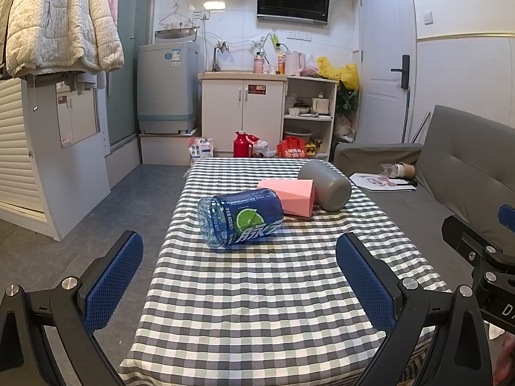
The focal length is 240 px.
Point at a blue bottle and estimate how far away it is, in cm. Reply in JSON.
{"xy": [235, 218], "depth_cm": 30.1}
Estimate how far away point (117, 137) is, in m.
1.696
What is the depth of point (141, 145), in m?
2.040
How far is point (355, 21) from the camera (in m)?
1.943
